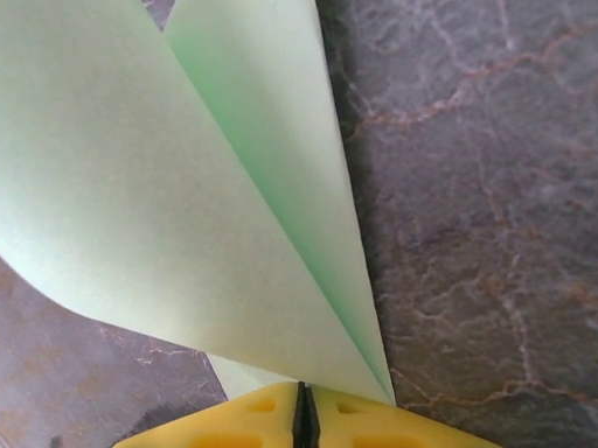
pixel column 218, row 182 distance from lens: 70 mm
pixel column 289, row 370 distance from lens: 78 mm
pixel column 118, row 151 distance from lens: 66 mm
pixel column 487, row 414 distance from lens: 65 mm
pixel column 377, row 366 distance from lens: 75 mm
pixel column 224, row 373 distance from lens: 111 mm
